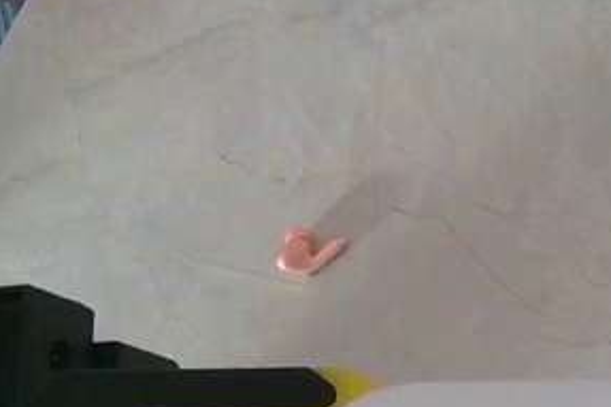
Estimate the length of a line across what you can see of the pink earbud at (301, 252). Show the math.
Real size: about 2.3 cm
Opposite edges: (283, 246), (331, 262)
Apparent size = sqrt((331 - 283)^2 + (262 - 246)^2) = 51 px
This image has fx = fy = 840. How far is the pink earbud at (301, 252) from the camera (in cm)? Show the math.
Depth = focal length * real size / apparent size = 840 * 2.3 / 51 = 37.9 cm
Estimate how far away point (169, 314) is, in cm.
42.4
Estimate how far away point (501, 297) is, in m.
0.34
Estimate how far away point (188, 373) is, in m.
0.11
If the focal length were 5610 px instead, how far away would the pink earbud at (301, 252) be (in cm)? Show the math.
Depth = focal length * real size / apparent size = 5610 * 2.3 / 51 = 253.0 cm
